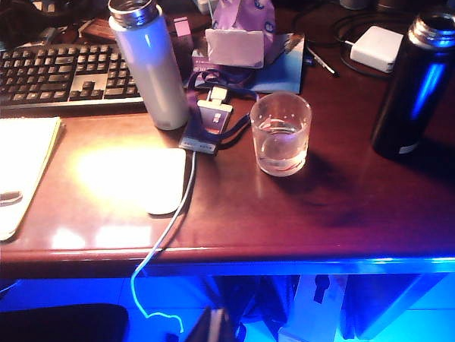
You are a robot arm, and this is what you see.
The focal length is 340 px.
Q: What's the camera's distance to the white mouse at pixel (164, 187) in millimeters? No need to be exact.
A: 488 millimetres
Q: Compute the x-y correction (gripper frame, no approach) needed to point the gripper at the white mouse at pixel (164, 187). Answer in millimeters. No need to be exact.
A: left 115 millimetres and down 172 millimetres
